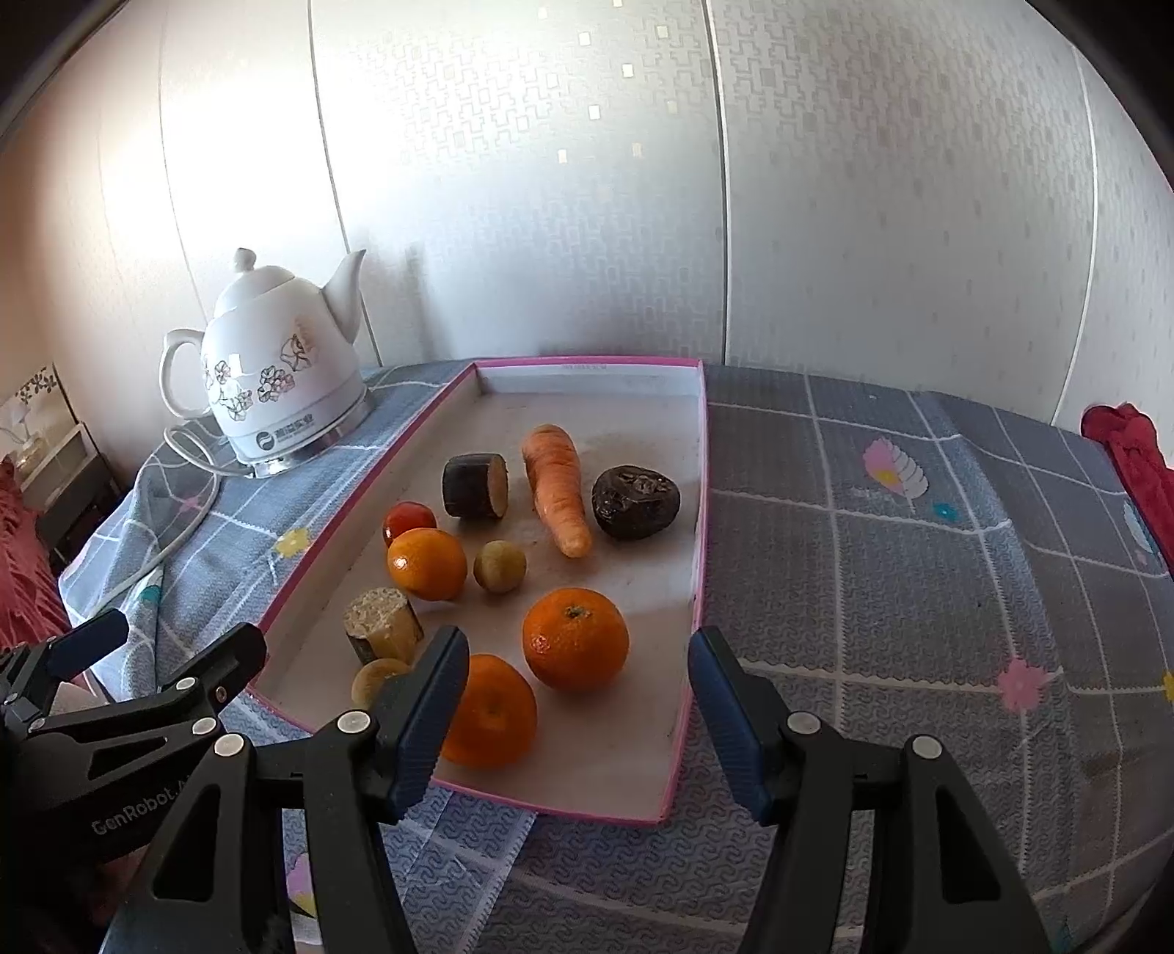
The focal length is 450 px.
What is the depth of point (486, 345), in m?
0.44
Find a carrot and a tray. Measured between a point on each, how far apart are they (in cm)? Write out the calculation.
Carrot: at (548, 452), depth ≈ 24.3 cm
Tray: at (605, 756), depth ≈ 14.3 cm
Offset in the image plane ≈ 12.2 cm
Depth offset = 24.3 - 14.3 = 10.0 cm
Total distance = √(offset in the image plane² + depth offset²) = √(12.2² + 10.0²) = 15.8 cm
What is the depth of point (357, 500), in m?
0.23
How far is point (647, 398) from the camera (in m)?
0.33
